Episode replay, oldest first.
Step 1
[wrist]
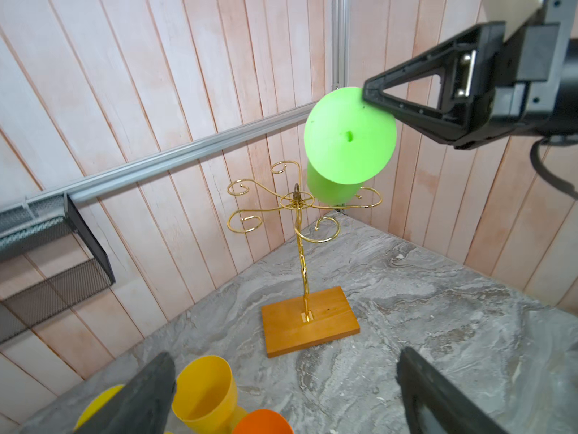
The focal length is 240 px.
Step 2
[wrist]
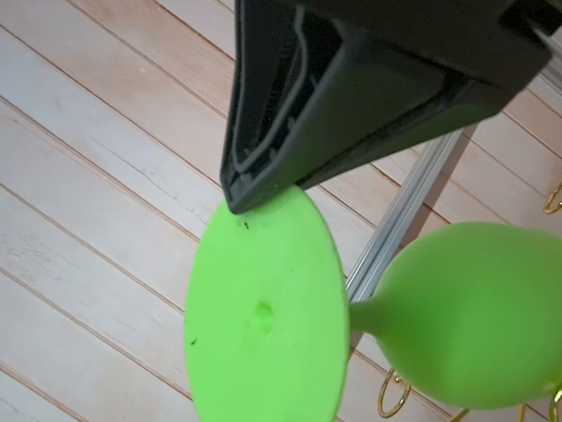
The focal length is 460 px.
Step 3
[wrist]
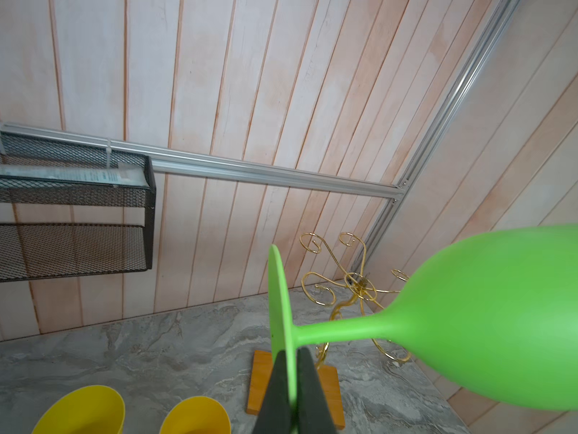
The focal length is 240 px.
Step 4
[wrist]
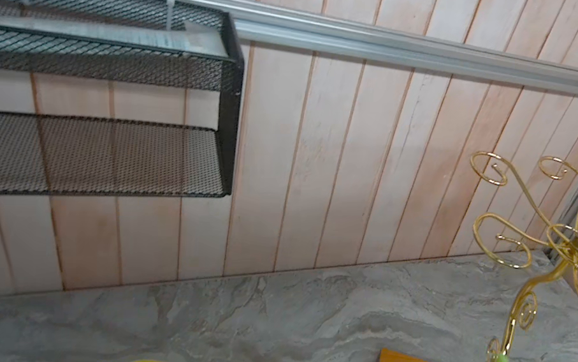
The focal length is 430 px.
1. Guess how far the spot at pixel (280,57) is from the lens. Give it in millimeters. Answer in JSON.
{"estimate_mm": 535}
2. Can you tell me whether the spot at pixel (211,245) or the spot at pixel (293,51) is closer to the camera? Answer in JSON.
{"estimate": "spot at pixel (293,51)"}
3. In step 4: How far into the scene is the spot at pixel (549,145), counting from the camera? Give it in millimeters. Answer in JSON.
{"estimate_mm": 709}
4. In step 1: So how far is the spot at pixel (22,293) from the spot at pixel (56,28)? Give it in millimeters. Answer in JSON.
{"estimate_mm": 409}
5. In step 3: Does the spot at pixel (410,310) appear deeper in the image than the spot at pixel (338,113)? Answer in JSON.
{"estimate": false}
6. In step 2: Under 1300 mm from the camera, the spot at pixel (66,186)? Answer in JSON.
{"estimate": true}
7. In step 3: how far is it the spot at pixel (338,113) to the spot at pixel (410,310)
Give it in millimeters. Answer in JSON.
{"estimate_mm": 564}
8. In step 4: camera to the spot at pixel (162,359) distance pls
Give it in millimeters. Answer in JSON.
{"estimate_mm": 581}
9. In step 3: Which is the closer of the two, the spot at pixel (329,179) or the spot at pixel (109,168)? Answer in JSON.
{"estimate": "spot at pixel (109,168)"}
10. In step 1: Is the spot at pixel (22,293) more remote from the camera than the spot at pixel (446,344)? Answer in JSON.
{"estimate": false}
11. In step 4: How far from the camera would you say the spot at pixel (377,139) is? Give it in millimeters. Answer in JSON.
{"estimate_mm": 631}
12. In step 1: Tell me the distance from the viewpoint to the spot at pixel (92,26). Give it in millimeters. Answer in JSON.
{"estimate_mm": 411}
